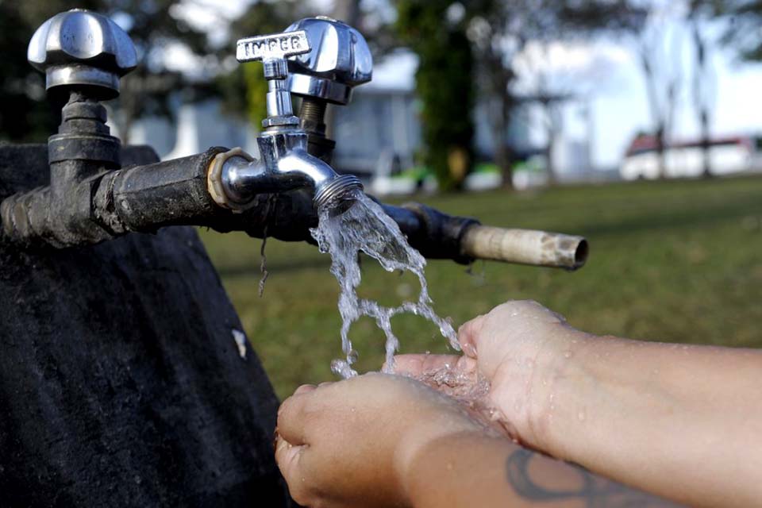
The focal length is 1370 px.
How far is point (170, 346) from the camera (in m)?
1.01
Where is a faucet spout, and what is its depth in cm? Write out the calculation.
Location: (285, 178)
Opposite edges: (220, 175), (361, 184)
Apparent size = sqrt((361 - 220)^2 + (184 - 175)^2) = 141 px
Actual size: about 8.5 cm
Distance from the camera = focal length * actual size / apparent size = 1370 * 8.5 / 141 = 82.6 cm
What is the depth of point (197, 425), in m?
1.00
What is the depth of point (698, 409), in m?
0.76
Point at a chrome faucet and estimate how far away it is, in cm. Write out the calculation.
Location: (277, 139)
Opposite edges: (275, 34), (277, 191)
Apparent size = sqrt((277 - 275)^2 + (191 - 34)^2) = 157 px
Actual size: about 9.5 cm
Distance from the camera = focal length * actual size / apparent size = 1370 * 9.5 / 157 = 82.9 cm
